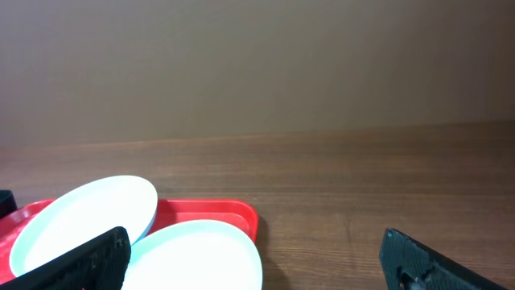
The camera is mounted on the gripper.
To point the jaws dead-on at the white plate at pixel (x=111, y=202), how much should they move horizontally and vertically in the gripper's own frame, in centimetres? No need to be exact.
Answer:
left by 23 centimetres; down by 19 centimetres
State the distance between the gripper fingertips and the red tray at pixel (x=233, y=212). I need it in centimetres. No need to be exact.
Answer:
30 centimetres
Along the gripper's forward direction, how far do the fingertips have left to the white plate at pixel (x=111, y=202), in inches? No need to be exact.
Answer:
11 inches
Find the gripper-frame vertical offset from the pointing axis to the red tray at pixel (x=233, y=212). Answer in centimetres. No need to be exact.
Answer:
down by 18 centimetres
